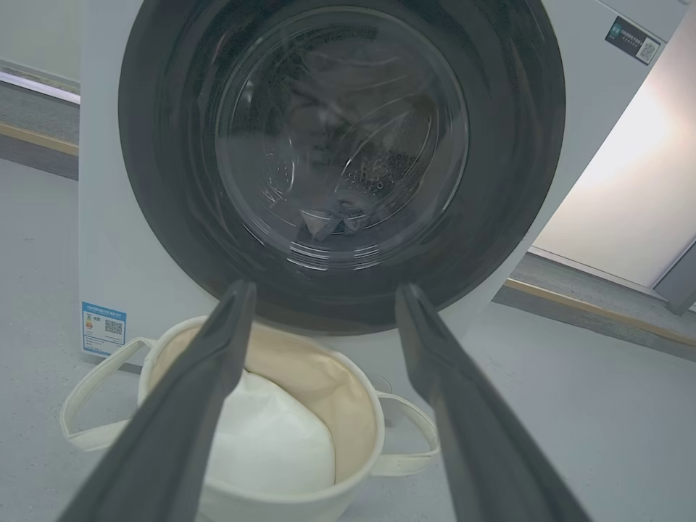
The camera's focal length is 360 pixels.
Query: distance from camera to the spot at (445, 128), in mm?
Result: The depth is 432 mm.
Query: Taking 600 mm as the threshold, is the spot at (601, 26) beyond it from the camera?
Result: no
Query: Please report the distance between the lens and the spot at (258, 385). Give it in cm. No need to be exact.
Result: 58 cm from the camera.
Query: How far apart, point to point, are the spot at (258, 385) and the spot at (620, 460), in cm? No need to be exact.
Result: 93 cm
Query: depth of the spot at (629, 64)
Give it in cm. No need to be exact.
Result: 39 cm.
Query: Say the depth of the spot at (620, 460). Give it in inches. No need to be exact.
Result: It's about 35 in away.
